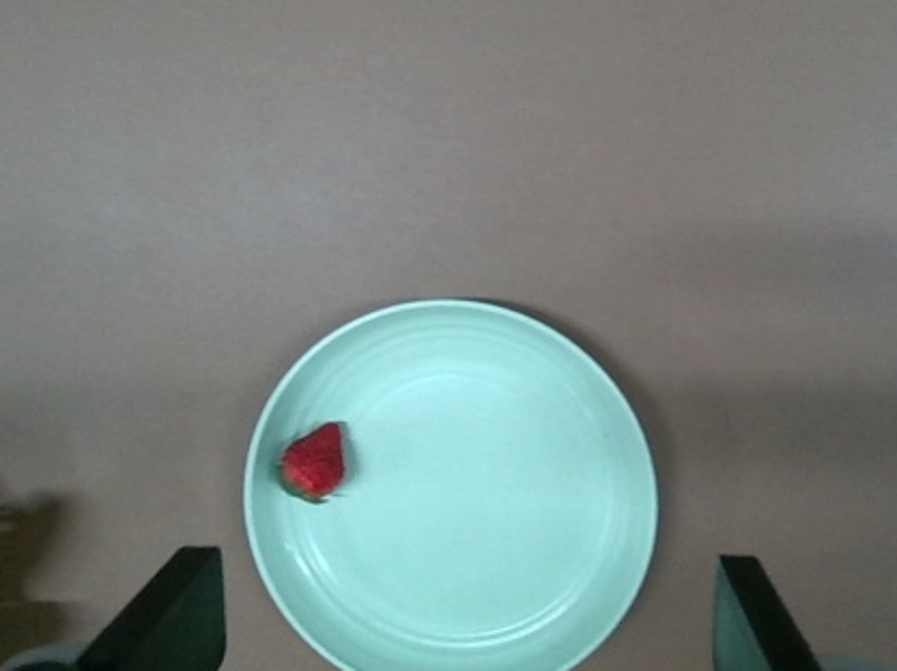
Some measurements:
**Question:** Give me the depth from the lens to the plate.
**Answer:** approx. 16.6 inches

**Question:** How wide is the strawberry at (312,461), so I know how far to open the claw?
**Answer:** approx. 1.1 inches

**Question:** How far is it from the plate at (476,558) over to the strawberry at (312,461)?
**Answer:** approx. 3.8 inches

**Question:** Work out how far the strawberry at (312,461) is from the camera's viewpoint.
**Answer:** approx. 15.7 inches

